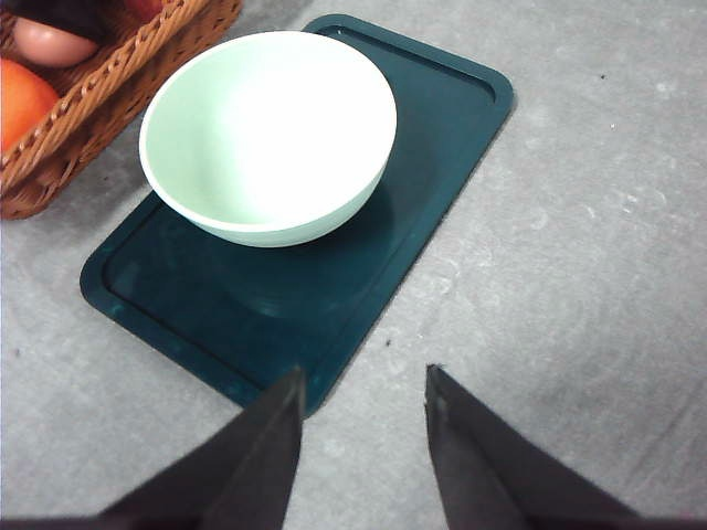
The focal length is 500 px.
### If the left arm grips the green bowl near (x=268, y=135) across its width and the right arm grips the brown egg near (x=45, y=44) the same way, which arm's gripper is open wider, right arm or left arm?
Left arm

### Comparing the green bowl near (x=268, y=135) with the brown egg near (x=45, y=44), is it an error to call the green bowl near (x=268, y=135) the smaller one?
Yes

